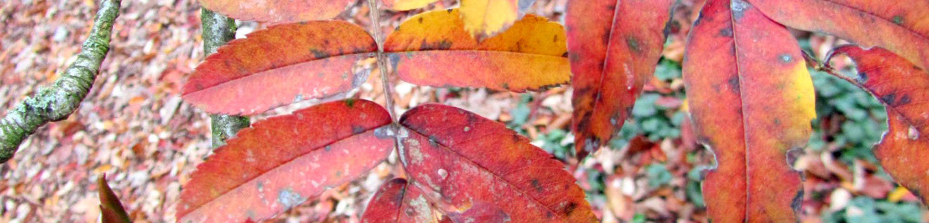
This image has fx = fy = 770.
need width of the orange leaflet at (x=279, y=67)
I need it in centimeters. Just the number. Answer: 2.2
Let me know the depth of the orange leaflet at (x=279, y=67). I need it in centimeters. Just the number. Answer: 22.5
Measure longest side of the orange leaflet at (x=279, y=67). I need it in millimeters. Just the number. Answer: 58
